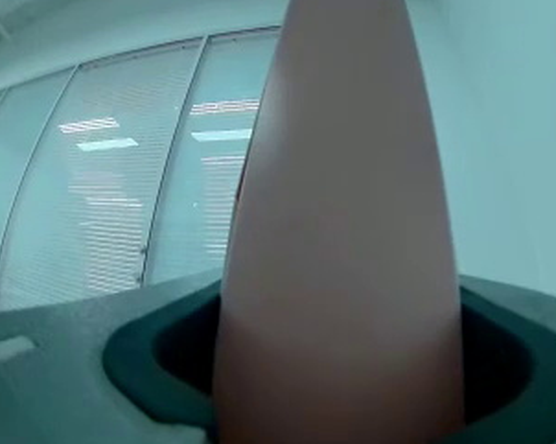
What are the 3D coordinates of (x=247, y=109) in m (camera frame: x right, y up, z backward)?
(-0.148, 0.481, -1.171)

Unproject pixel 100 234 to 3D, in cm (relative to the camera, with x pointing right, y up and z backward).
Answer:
(-75.9, -8.7, -118.4)

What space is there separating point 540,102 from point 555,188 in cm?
26.1

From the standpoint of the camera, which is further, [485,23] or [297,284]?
[485,23]

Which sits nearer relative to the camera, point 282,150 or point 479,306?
point 479,306

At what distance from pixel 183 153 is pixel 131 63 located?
87.4 cm

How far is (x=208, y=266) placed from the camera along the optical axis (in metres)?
1.02

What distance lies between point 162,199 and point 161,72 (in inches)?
30.37

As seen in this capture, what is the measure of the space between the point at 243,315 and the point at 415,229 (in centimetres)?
5.8

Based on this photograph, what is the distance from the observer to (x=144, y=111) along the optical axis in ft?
4.36

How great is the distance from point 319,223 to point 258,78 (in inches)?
51.50

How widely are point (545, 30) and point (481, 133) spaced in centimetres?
47.5

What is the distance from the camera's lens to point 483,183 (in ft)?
2.64

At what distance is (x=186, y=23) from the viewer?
145.2 cm

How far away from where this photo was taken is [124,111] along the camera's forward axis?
53.93 inches

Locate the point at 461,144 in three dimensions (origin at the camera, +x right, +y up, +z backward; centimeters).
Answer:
(67.2, 25.7, -85.8)

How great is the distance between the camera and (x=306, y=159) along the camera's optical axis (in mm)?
95

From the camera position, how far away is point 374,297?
0.08 meters

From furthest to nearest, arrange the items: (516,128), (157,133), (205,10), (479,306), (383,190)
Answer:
1. (205,10)
2. (157,133)
3. (516,128)
4. (383,190)
5. (479,306)

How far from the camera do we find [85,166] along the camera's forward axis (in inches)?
52.35

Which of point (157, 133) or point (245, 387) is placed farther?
point (157, 133)

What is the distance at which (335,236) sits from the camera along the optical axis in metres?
0.09

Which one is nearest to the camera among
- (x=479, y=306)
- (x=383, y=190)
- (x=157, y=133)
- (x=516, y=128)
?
(x=479, y=306)
